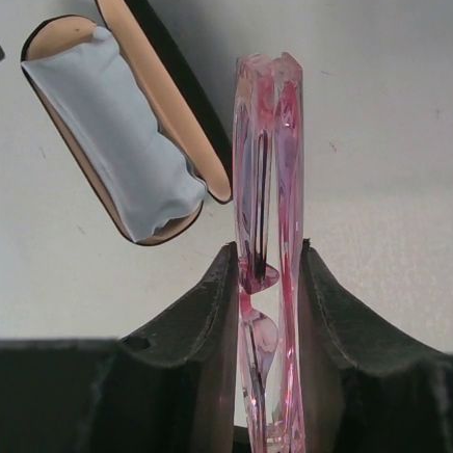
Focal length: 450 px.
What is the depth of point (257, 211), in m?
0.145
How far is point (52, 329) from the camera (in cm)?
42.4
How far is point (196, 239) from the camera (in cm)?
32.0
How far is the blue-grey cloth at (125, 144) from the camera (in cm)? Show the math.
True span ≈ 13.1 cm
Endpoints: (67, 50), (171, 218)
Apparent span = √((171 - 67)² + (218 - 50)²) = 198 px
Distance from the camera = focal length · true span / apparent span = 450 · 13.1 / 198 = 29.8 cm
